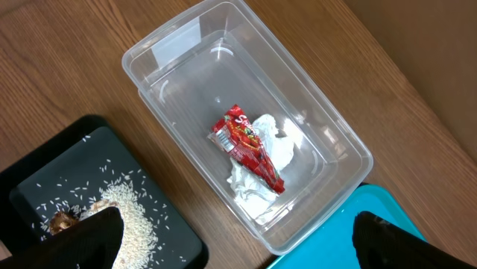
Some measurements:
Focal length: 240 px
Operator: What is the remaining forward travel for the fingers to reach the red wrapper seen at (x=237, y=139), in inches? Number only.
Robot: 9.1
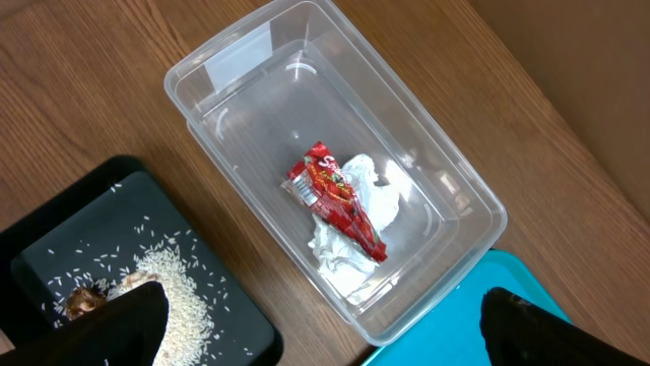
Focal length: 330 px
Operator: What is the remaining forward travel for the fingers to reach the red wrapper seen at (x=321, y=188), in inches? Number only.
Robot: 9.0
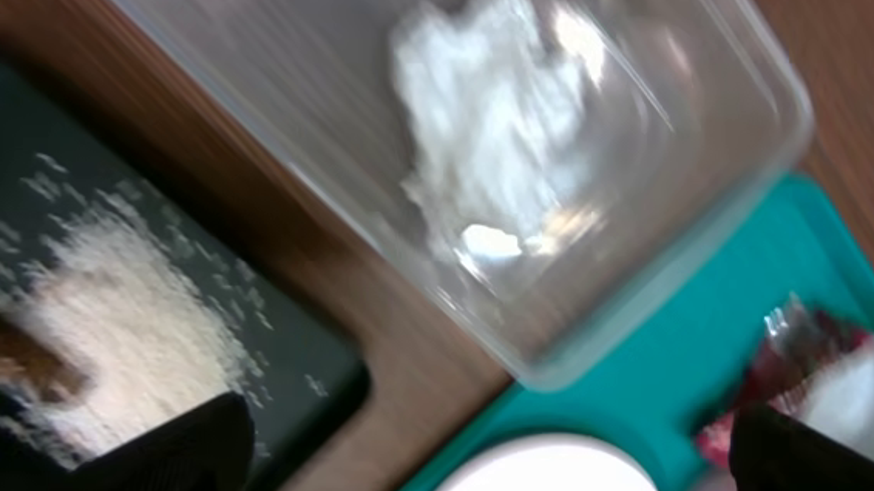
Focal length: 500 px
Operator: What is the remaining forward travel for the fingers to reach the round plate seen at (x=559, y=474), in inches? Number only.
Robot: 6.7
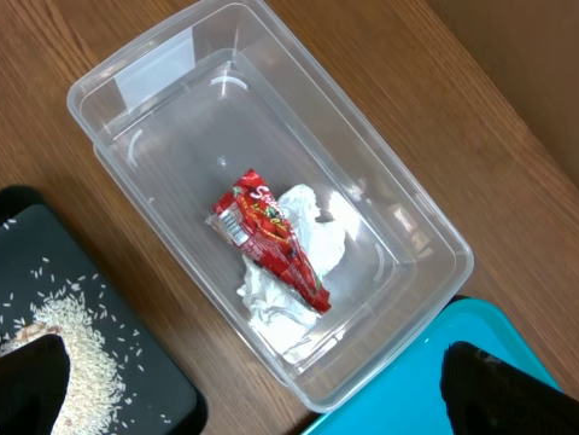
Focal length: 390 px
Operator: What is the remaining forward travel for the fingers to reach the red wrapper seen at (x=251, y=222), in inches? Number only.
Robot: 9.2
